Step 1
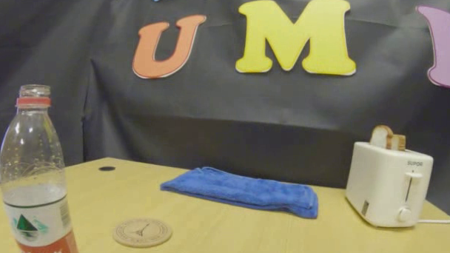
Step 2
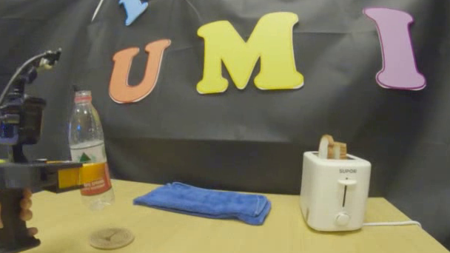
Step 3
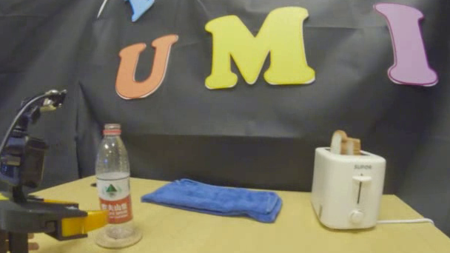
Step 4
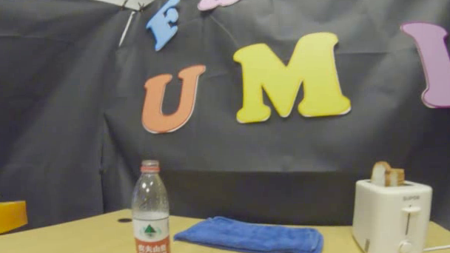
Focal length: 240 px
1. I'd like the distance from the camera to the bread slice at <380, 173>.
about 42.2 cm
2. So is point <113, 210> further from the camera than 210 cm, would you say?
no
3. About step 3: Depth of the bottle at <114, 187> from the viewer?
about 35.6 cm
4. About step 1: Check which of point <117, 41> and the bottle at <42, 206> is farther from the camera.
point <117, 41>
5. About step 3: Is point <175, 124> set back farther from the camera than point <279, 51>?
yes
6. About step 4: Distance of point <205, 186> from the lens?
about 74.5 cm
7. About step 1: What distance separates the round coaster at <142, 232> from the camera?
about 30.0 cm
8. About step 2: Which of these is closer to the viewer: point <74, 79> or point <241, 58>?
point <241, 58>
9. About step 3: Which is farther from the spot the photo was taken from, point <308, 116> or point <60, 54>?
point <60, 54>
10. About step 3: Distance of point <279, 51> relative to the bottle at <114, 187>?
about 59.4 cm
